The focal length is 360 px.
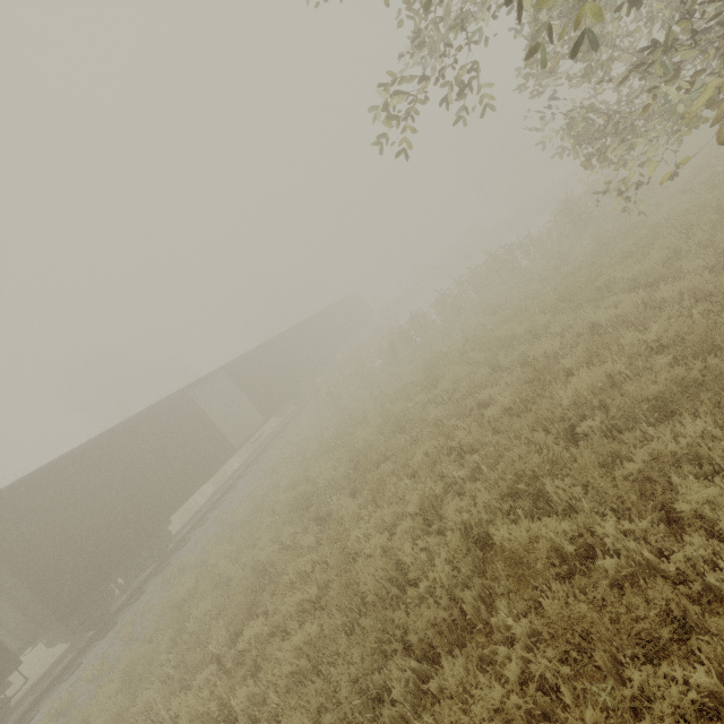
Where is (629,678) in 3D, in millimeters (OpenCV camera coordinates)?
(2057, 2431, 2783)

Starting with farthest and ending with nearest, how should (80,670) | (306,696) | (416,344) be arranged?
(416,344) → (80,670) → (306,696)

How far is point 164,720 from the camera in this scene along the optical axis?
601cm

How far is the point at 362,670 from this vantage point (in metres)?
3.97

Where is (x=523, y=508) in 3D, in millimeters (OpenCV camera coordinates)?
(2134, 1940, 4793)

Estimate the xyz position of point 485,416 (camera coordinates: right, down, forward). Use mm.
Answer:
(2544, 1127, 7434)

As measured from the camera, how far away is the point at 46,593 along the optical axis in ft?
30.2

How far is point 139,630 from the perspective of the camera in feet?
30.6

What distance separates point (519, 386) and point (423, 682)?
15.0ft

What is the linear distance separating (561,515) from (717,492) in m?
1.40

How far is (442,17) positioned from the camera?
16.8 ft

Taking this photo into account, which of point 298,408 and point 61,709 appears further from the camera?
point 298,408

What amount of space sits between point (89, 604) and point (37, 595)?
1546 millimetres

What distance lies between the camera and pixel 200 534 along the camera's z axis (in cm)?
1302

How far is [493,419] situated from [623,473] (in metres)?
3.39

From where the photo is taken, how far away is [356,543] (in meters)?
5.93

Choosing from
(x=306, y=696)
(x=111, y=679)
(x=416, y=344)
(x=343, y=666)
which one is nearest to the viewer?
(x=306, y=696)

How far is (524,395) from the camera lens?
20.9ft

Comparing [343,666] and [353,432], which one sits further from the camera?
[353,432]

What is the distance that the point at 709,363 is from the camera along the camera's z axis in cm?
429

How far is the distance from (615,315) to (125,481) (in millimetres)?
14510

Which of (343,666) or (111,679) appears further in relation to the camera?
(111,679)
